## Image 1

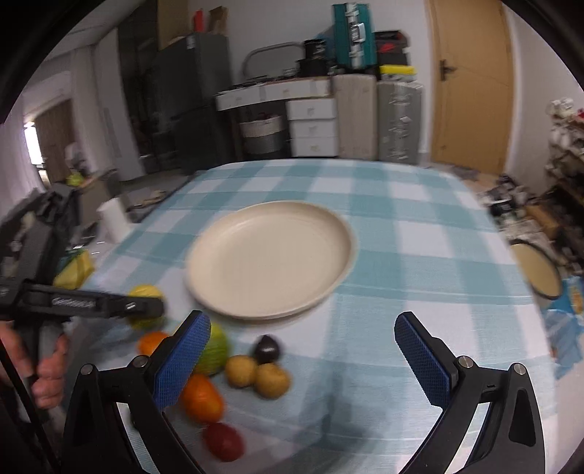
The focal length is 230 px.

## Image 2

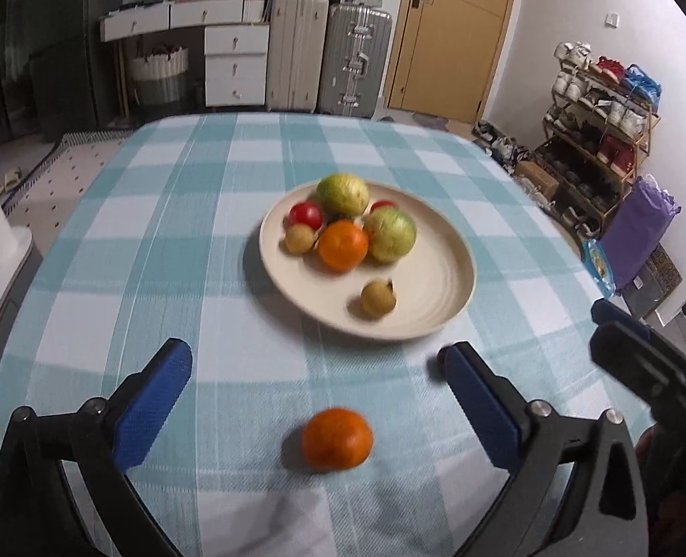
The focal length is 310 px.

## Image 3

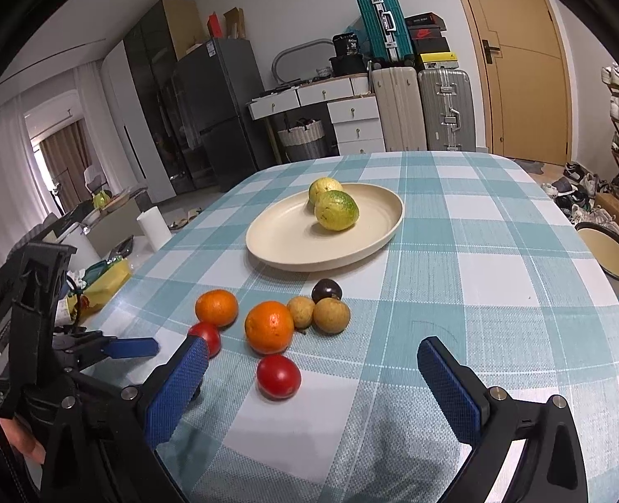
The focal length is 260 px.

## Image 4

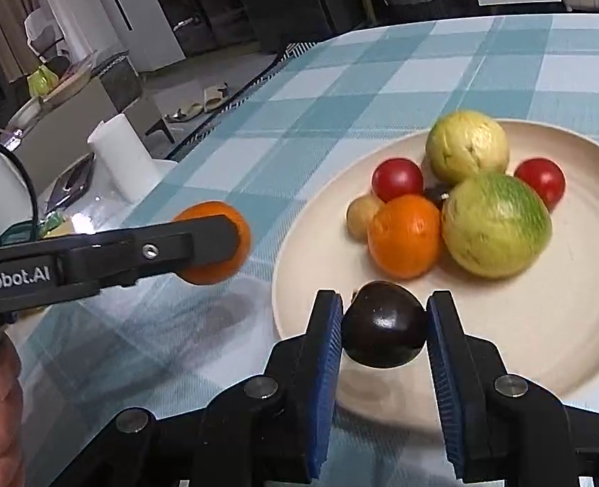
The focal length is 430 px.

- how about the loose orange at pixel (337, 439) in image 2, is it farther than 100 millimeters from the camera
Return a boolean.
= True
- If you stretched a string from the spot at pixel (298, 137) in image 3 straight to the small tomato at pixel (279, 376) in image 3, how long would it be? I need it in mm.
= 2156
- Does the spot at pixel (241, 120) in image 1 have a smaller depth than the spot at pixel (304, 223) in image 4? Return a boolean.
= False
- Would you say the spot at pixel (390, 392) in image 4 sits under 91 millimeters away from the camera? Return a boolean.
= False
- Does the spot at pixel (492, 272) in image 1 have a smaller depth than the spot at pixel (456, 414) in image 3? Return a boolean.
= False
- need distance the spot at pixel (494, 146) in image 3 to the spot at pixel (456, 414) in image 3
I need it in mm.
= 3054
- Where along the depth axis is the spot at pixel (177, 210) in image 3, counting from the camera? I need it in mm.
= 2771
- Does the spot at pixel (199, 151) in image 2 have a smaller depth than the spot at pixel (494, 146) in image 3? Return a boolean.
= True
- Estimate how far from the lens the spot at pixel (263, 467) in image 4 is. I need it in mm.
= 71
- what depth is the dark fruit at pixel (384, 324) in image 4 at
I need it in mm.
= 122
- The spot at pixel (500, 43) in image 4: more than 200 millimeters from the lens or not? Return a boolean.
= True
